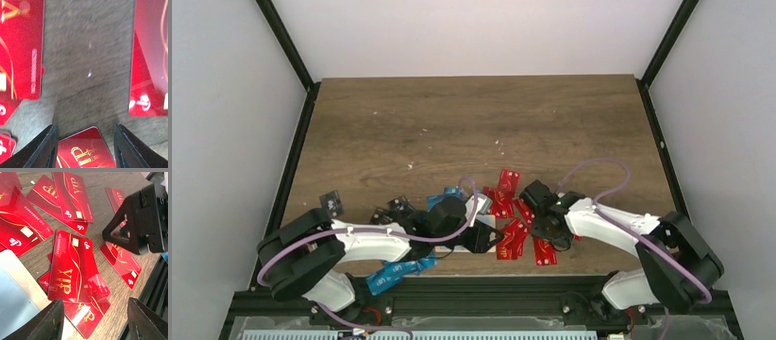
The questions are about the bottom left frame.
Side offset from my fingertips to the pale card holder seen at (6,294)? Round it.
left: 0.08m

